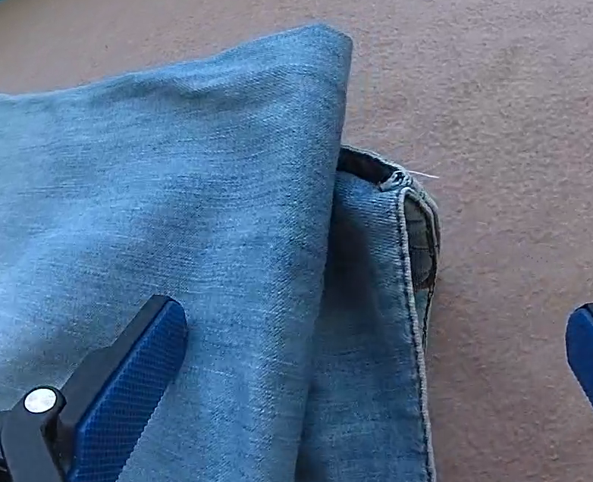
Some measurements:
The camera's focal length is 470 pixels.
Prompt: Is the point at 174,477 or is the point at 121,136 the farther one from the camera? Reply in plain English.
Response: Between the point at 121,136 and the point at 174,477, the one that lies farther from the camera is the point at 121,136.

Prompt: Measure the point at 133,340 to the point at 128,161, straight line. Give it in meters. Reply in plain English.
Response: Between the point at 133,340 and the point at 128,161, the distance is 0.076 m.

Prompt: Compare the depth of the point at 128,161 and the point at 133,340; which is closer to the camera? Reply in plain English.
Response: Of the point at 128,161 and the point at 133,340, the one in front from the camera's view is the point at 133,340.

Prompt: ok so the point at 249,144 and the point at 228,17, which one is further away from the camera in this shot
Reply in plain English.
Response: Of the pair the point at 249,144 and the point at 228,17, the one farther out is the point at 228,17.

